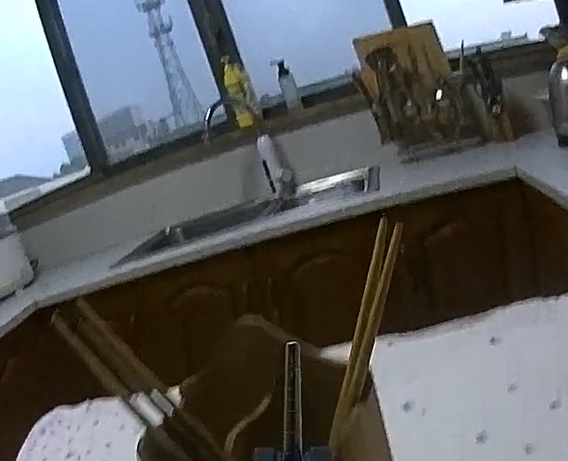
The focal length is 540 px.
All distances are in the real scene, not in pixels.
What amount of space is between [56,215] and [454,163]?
1.562 meters

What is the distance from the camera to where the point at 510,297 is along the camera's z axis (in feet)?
4.249

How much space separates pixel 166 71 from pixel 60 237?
809 millimetres

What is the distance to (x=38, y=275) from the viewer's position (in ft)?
6.671

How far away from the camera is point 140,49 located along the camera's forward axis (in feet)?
6.660

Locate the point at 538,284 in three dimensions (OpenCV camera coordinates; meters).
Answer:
(0.660, 0.121, 1.275)

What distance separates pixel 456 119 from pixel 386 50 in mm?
301

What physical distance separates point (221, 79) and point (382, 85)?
65.9 cm

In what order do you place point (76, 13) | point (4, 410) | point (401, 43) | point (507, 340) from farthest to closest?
point (76, 13), point (401, 43), point (4, 410), point (507, 340)

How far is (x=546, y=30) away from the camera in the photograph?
5.523ft

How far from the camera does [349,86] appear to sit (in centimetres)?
185.4

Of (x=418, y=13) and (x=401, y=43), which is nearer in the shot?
(x=401, y=43)

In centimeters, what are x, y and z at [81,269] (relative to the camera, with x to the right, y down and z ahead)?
(-70.2, 12.1, 176.6)

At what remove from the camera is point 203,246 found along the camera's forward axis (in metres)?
1.392

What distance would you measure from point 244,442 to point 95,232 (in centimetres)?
191.7

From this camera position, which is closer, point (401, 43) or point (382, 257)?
point (382, 257)

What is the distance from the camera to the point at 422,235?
1298mm

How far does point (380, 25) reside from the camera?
6.158ft

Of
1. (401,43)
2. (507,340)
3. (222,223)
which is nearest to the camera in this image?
(507,340)

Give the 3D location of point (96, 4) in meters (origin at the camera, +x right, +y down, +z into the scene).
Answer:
(-0.767, -0.975, 2.010)

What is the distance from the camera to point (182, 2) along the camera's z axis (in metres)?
1.961

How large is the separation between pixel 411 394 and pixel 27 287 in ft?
5.568

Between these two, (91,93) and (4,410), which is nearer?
(4,410)
